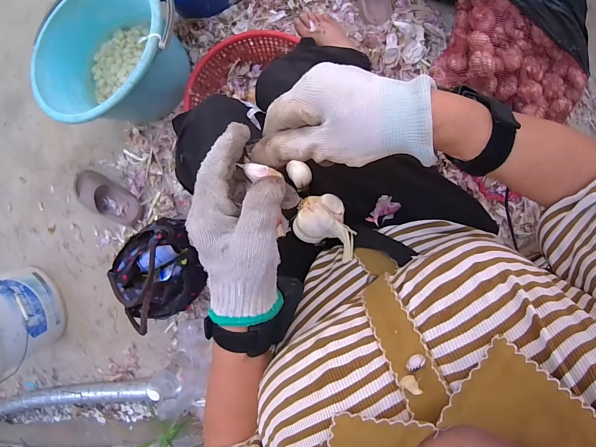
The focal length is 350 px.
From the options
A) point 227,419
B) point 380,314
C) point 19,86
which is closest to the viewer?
point 380,314

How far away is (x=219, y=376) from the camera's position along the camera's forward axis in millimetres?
286

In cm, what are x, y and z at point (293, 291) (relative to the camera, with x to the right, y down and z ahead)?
(-0.4, 6.8, 34.0)

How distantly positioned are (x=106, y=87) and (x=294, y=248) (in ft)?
2.227

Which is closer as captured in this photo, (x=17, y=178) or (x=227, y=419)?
(x=227, y=419)

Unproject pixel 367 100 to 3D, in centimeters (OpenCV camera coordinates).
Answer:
(4.4, -7.5, 20.1)

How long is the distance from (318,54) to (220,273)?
1.164 ft

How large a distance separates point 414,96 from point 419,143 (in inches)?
1.15

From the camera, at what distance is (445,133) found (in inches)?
8.12

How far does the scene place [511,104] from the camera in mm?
651

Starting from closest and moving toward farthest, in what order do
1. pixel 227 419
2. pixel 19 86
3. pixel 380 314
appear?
pixel 380 314
pixel 227 419
pixel 19 86

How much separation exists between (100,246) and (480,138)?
36.73 inches

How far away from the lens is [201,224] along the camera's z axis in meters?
0.239

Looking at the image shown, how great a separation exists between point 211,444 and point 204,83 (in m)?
0.713

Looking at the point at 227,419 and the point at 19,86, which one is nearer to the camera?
the point at 227,419

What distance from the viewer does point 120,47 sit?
27.11 inches

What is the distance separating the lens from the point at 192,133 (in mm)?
396

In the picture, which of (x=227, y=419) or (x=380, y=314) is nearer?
(x=380, y=314)

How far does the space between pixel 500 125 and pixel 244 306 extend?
23.2cm

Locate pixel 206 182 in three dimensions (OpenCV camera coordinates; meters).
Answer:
(-0.064, -0.029, 0.235)

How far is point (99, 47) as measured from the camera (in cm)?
67.2

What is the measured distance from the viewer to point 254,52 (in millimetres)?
712

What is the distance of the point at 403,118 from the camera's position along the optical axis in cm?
19.8
